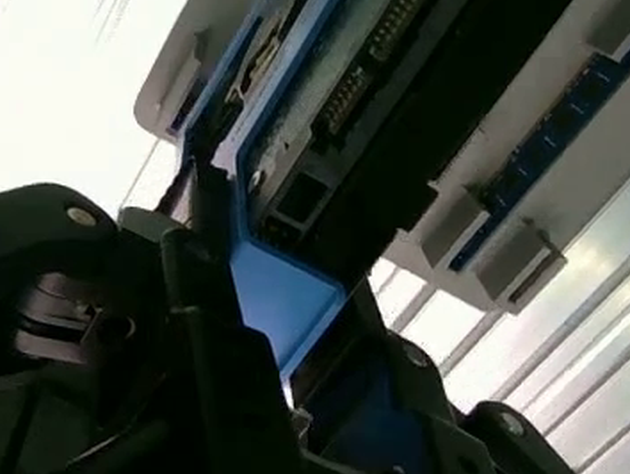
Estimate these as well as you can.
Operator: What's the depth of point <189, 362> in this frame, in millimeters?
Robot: Roughly 84 millimeters from the viewpoint.
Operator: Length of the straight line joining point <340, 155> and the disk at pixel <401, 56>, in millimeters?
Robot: My estimate is 17 millimeters.
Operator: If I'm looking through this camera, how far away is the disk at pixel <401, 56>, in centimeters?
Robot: 10.9 centimeters from the camera.
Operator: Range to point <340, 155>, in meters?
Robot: I'd estimate 0.114 meters.
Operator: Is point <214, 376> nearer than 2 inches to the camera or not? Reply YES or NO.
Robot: NO
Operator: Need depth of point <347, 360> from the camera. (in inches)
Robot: Approximately 5.2 inches.
